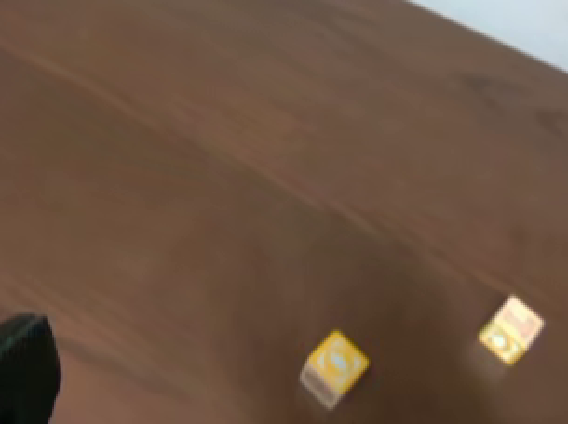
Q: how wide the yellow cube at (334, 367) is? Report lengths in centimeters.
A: 3.9 cm
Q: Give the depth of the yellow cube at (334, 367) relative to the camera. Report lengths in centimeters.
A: 37.5 cm
